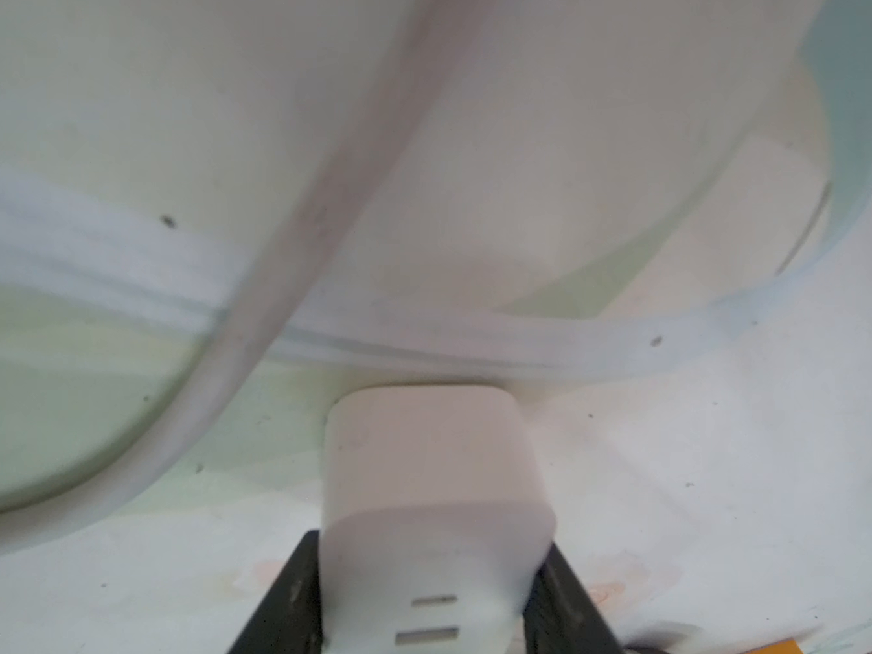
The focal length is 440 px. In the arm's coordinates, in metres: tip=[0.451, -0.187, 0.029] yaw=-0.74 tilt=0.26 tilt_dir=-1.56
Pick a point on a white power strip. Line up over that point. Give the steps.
White power strip: pixel (438, 514)
Where the gripper would land: (428, 556)
Error right in the picture ~ 0.000 m
Error up in the picture ~ 0.031 m
Picture right, in the arm's axes = (cos(yaw), sin(yaw)) = (cos(-0.74), sin(-0.74)) = (0.738, -0.674)
Picture up, in the arm's axes = (-sin(yaw), cos(yaw)) = (0.674, 0.738)
Move = error right * picture right + error up * picture up = 0.000 * (0.738, -0.674) + 0.031 * (0.674, 0.738) = (0.021, 0.023) m
Goal = tip + move = (0.451, -0.187) + (0.021, 0.023) = (0.472, -0.164) m
Distance to move = sqrt(0.021**2 + 0.023**2) = 0.031 m
Lined up to begin with (within 0.02 m)? 0.031 >= 0.02, so no
